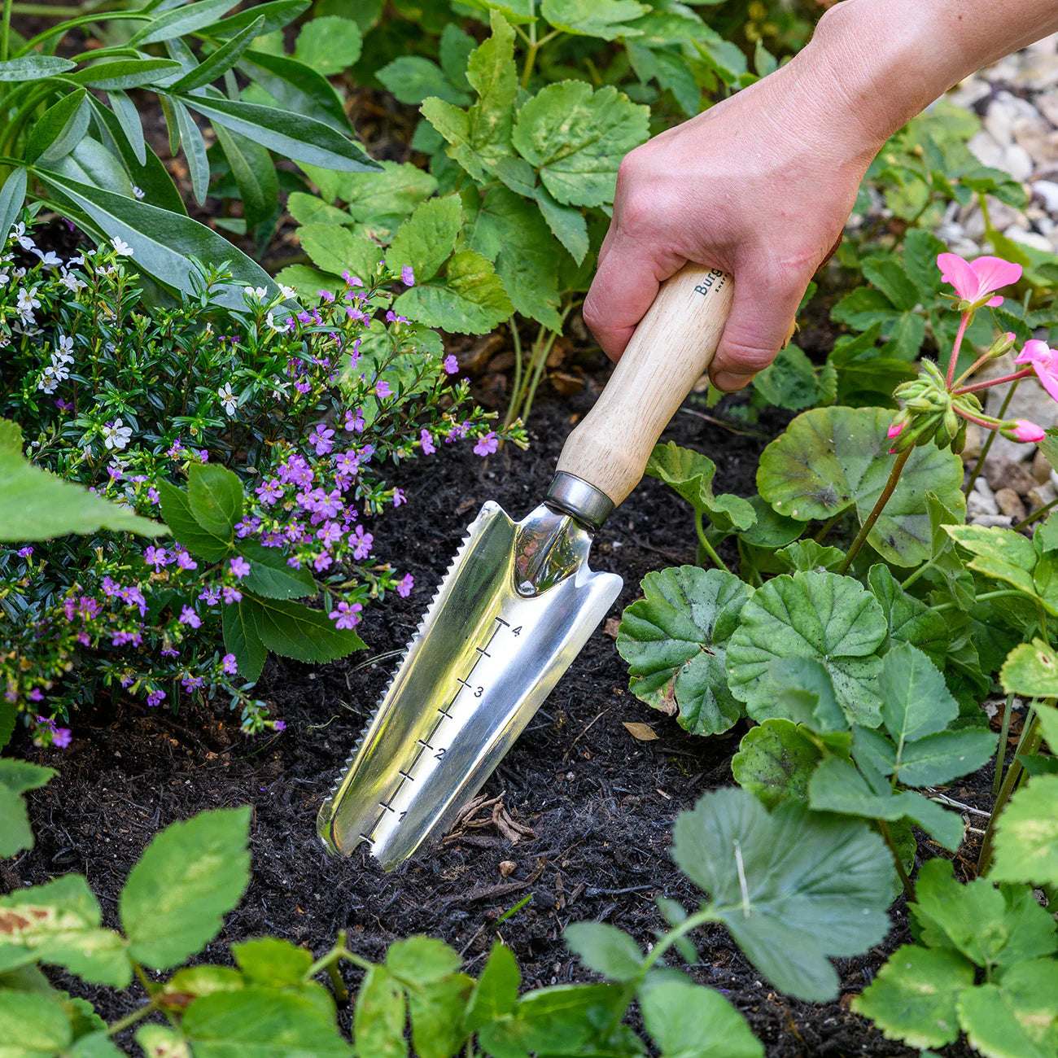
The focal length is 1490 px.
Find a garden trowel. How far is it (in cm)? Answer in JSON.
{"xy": [517, 599], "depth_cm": 54.7}
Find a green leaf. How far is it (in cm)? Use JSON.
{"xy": [164, 240], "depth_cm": 53.6}
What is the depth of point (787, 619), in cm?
51.6
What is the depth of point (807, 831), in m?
0.426
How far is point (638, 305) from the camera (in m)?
0.552
